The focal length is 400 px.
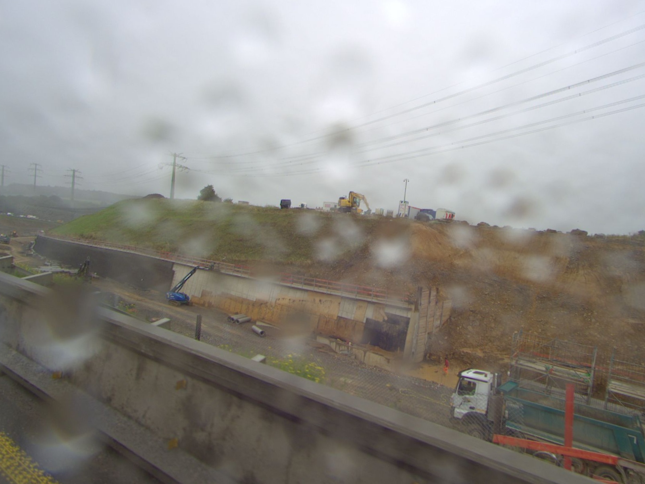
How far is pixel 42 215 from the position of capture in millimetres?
12483

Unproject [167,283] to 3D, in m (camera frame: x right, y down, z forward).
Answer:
(-25.63, 6.69, 67.92)

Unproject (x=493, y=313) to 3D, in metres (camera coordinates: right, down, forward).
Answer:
(20.17, 8.11, 45.47)

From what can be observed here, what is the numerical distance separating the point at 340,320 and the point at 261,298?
43.6ft

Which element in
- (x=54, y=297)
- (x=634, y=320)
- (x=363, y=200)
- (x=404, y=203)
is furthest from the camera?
(x=363, y=200)

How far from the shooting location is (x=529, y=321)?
42913 mm

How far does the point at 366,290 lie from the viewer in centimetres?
4116

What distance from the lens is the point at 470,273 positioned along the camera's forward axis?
165 feet

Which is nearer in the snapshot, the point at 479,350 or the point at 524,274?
the point at 479,350

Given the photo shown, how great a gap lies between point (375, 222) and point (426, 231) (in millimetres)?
8218

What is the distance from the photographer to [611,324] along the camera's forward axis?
39.6m

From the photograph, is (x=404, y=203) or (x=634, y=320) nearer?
(x=634, y=320)

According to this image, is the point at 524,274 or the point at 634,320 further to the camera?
the point at 524,274

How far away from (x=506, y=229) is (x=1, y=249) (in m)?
57.3

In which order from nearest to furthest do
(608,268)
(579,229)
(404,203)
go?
1. (608,268)
2. (579,229)
3. (404,203)

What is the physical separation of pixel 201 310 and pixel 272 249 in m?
13.8

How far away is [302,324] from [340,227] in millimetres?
19514

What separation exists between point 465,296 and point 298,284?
797 inches

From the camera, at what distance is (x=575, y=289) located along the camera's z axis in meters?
44.3

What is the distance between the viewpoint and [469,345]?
4167 cm

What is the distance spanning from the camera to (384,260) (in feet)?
161

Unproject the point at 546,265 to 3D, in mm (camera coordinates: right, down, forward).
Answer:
(28879, 2936, 49365)

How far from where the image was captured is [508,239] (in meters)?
55.3
